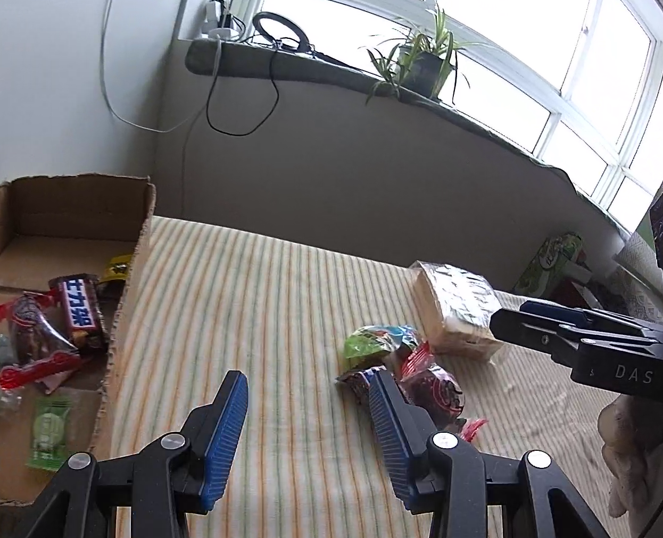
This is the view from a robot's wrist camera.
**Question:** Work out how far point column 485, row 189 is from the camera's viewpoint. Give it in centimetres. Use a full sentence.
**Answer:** In camera coordinates, point column 485, row 189 has a depth of 75.5 centimetres.

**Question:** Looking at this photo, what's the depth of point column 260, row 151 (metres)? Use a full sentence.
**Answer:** In this image, the depth of point column 260, row 151 is roughly 0.648 metres.

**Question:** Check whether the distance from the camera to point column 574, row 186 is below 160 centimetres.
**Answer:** yes

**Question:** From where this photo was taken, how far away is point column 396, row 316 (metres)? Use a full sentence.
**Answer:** Looking through the camera, point column 396, row 316 is about 0.307 metres away.

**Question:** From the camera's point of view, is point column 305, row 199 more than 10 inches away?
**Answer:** yes

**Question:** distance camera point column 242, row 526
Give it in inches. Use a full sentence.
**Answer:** In camera coordinates, point column 242, row 526 has a depth of 4.9 inches.

